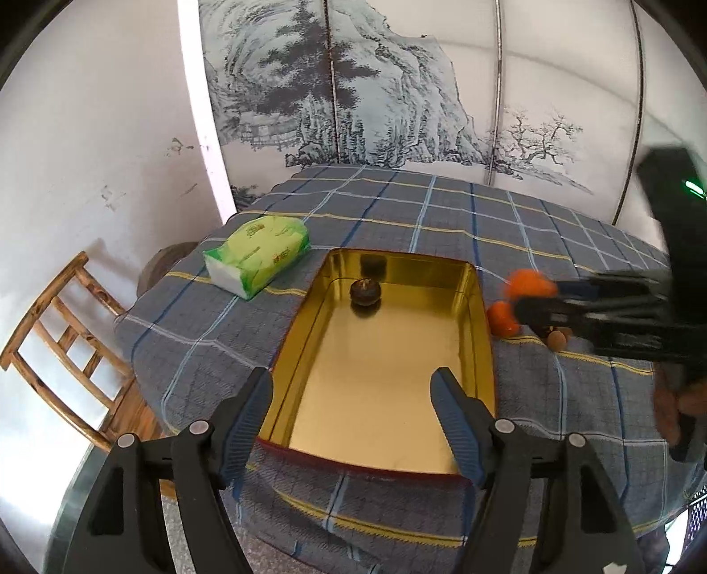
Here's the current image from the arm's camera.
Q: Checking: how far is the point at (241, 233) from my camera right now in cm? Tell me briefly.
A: Maybe 33.8 centimeters.
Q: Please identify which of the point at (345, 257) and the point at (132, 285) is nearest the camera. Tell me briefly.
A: The point at (345, 257), I think.
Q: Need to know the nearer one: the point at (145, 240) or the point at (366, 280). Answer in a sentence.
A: The point at (366, 280) is closer.
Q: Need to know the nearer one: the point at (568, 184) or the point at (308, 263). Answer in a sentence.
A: Pretty sure it's the point at (308, 263).
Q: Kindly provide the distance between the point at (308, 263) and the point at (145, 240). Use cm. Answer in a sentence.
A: That's roughly 79.0 centimeters.
